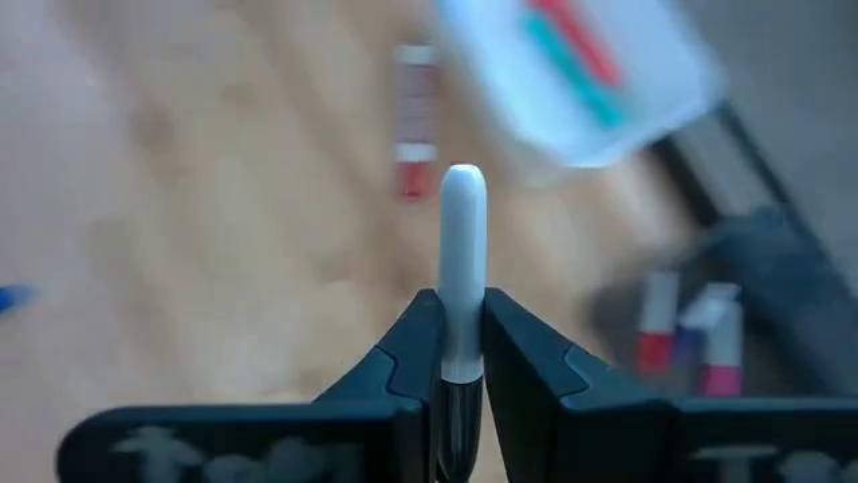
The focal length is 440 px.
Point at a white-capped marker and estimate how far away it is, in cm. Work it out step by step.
Location: (657, 324)
Edge pixels: (651, 375), (662, 271)
Apparent span = sqrt((662 - 651)^2 + (375 - 271)^2) = 105 px
Real span: about 8.2 cm
Depth = focal length * real span / apparent span = 440 * 8.2 / 105 = 34.4 cm
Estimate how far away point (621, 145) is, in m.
0.325
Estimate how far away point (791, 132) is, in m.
0.407
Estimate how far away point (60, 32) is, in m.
0.303
